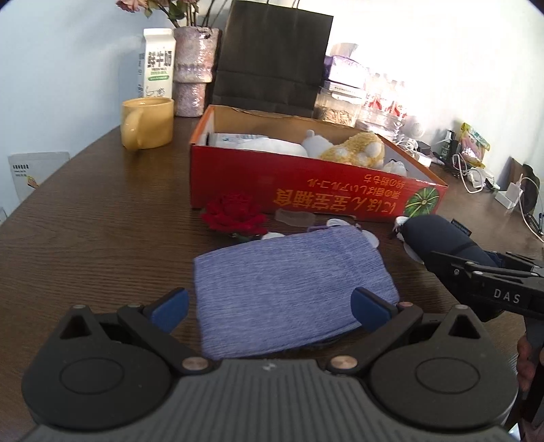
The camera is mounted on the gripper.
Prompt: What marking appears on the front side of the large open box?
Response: The front of the box bears gold-coloured lettering and decorative print.

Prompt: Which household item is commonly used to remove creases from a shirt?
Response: An iron

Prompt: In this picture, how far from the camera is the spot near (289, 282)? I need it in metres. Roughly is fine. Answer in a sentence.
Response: It's 0.17 meters away.

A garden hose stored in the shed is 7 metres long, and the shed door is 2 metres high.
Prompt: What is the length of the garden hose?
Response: 7 metres

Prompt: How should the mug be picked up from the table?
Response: It should be grasped by its handle or around its body and kept upright in case it contains liquid.

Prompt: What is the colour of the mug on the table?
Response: Yellow

